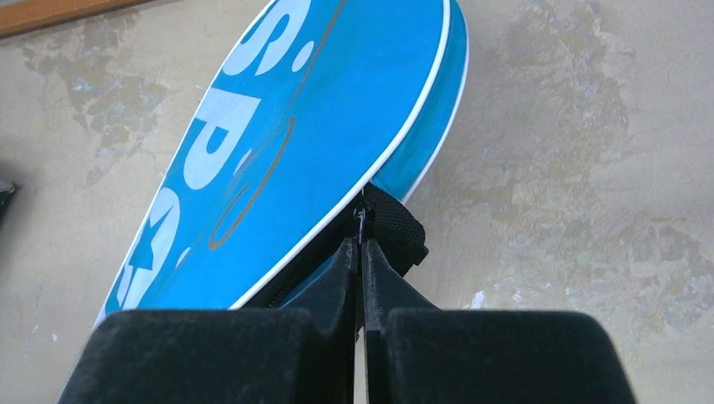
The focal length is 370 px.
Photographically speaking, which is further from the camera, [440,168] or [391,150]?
[440,168]

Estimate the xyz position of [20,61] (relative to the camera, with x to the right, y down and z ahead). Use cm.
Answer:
(-33.6, -14.4, 35.4)

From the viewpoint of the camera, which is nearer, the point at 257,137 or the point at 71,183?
the point at 257,137

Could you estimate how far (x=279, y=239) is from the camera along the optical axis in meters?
0.16

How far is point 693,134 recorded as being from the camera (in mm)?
274

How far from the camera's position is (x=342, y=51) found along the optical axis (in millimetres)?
188

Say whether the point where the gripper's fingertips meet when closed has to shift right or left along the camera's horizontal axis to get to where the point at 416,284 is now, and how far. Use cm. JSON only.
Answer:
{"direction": "right", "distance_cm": 4.3}

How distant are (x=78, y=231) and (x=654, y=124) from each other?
49.7 cm

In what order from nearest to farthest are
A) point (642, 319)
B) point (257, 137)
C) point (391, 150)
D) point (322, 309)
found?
point (322, 309) → point (391, 150) → point (257, 137) → point (642, 319)

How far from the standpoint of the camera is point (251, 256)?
0.550 ft

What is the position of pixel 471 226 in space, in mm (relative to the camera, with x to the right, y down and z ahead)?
(85, 15, 289)

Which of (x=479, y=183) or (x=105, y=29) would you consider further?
(x=105, y=29)

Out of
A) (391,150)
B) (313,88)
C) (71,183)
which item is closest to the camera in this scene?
(391,150)

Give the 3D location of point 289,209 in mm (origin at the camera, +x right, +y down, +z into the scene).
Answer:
(-33, 0, 163)

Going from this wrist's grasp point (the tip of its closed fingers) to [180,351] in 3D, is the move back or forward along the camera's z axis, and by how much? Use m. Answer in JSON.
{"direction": "back", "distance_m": 0.118}

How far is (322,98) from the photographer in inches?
7.25

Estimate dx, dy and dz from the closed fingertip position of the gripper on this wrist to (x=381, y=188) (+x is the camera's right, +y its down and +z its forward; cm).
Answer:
(0.9, -2.3, 0.0)

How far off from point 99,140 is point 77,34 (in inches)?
4.27

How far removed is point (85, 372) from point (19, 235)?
0.43 m

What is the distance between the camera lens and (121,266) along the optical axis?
29.9 cm

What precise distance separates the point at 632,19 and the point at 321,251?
1.033 ft

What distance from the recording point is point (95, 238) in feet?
1.08

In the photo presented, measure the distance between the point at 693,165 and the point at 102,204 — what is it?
19.39 inches

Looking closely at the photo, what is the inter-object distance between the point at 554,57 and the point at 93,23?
1.381 ft

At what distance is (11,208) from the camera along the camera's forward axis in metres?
0.34

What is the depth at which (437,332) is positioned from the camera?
0.03m

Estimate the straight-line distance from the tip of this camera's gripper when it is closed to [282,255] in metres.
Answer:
0.03
